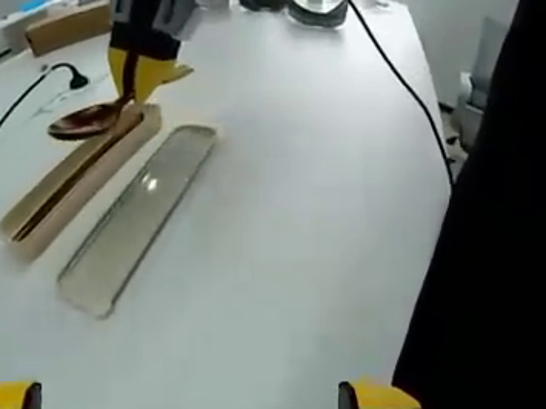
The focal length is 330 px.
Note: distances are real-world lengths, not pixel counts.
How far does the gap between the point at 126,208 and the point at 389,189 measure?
0.26 meters

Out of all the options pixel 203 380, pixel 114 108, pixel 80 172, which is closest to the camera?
pixel 203 380

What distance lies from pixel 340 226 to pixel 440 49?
241.8cm

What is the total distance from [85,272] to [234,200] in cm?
14.6

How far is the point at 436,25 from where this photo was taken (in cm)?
189.7

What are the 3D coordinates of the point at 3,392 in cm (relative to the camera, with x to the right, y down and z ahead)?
(-8.0, 5.8, 6.1)

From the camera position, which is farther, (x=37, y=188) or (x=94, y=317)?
(x=37, y=188)

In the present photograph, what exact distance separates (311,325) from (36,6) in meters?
3.63

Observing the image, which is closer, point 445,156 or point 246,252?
point 246,252

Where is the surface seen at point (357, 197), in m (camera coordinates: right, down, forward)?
(0.083, -0.008, 0.312)

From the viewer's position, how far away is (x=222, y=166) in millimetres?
329

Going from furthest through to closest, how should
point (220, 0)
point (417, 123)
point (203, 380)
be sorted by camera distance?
point (220, 0) > point (417, 123) > point (203, 380)

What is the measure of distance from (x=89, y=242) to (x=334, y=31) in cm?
79.3

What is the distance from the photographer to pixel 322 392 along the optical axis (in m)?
0.18

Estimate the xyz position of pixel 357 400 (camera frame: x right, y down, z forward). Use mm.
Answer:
(30, 60, 88)

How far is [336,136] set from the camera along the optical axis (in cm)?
38.7

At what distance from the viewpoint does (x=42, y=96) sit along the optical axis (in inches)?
18.54

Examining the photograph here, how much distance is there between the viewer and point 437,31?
192.3cm

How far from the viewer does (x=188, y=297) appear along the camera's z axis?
22.3cm

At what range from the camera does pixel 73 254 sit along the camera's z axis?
23.8cm

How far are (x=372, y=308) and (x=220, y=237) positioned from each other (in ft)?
0.44

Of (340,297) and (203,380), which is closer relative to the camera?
(203,380)

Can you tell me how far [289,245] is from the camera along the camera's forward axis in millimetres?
265
